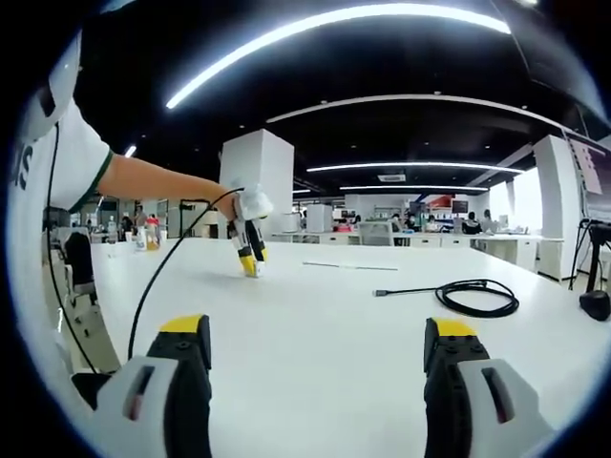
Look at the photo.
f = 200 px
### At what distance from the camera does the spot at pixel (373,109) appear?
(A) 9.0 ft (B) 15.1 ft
A

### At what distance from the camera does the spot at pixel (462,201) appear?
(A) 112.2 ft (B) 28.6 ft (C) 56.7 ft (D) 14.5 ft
D

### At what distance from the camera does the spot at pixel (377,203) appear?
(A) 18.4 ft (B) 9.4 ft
A

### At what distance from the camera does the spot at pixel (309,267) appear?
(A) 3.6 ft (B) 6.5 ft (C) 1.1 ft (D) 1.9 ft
D

